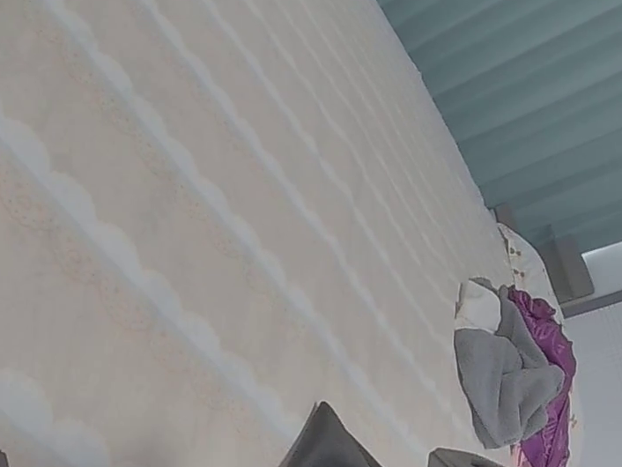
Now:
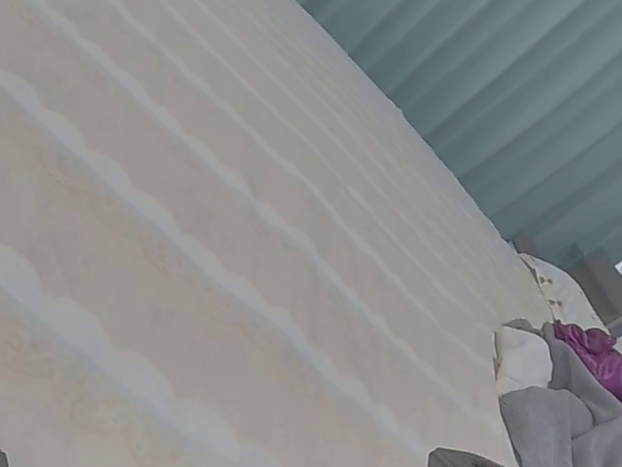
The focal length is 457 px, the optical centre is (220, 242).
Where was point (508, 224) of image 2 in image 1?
[493, 195]
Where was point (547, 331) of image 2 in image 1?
[502, 292]
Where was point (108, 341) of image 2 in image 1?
[260, 243]
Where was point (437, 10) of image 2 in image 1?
out of view
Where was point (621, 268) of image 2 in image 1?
[586, 257]
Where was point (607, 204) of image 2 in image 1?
[585, 198]
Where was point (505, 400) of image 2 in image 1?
[458, 334]
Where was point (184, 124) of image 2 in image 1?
[283, 98]
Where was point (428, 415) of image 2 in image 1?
[407, 326]
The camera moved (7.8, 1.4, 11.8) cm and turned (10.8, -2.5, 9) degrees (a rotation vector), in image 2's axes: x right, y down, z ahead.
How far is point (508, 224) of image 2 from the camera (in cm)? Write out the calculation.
Match in image 1: (493, 195)
Lens distortion: too large to triangulate
Depth ≈ 149.3 cm
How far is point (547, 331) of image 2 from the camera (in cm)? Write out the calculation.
Match in image 1: (502, 292)
Lens distortion: too large to triangulate
Depth ≈ 51.1 cm
